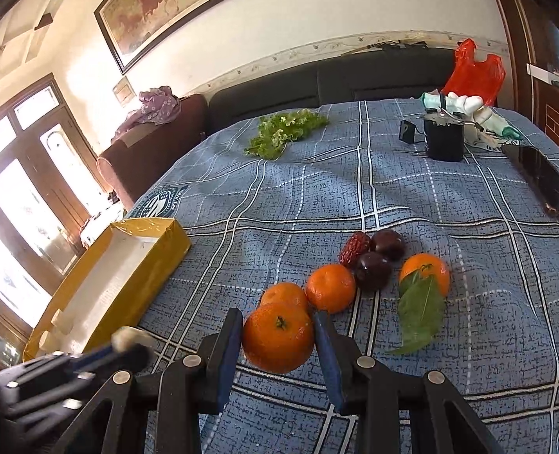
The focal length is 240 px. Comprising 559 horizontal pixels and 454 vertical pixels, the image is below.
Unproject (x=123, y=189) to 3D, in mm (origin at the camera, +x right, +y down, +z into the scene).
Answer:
(-914, -248, 1196)

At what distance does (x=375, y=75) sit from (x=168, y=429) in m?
1.47

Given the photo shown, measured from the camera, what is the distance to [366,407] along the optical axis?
0.05 metres

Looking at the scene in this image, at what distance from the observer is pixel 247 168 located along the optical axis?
38.5cm

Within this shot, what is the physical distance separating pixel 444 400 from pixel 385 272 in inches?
4.40

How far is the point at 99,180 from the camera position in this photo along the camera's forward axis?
260.8cm

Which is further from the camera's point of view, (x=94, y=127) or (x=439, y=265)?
(x=94, y=127)

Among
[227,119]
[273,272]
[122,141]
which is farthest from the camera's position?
[227,119]

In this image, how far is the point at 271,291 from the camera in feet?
0.54

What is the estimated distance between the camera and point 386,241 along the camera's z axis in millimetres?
170

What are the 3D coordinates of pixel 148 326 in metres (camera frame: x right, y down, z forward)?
(-0.137, 0.100, 0.209)

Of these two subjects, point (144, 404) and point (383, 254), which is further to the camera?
point (383, 254)

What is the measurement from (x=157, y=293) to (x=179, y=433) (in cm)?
22.8

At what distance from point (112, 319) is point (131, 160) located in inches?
52.29

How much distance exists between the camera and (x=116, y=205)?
6.646 ft

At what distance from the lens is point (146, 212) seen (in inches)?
17.04

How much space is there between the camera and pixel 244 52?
4.548 ft

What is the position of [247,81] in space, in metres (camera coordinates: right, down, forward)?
(-0.211, -1.008, 1.429)

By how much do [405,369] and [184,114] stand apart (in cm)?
180.0

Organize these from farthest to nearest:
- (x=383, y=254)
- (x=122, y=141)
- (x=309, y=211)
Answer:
(x=122, y=141) > (x=309, y=211) > (x=383, y=254)

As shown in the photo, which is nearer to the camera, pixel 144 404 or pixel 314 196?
pixel 144 404

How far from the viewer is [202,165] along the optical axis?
1.663ft

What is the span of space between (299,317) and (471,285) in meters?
0.12
